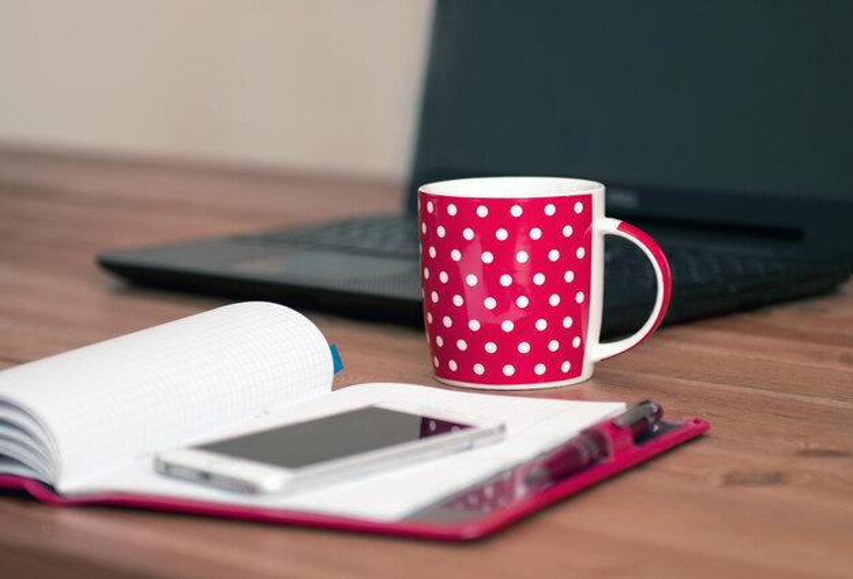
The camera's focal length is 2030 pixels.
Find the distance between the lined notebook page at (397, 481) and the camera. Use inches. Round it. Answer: About 29in.
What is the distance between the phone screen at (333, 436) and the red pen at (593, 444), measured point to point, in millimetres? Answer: About 98mm.
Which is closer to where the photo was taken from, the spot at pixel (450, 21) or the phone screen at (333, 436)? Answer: The phone screen at (333, 436).
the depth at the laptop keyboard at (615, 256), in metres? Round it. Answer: About 1.12m.
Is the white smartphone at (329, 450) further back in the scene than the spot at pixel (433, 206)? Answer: Nope.
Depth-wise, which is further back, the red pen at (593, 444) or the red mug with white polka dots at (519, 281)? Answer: The red mug with white polka dots.
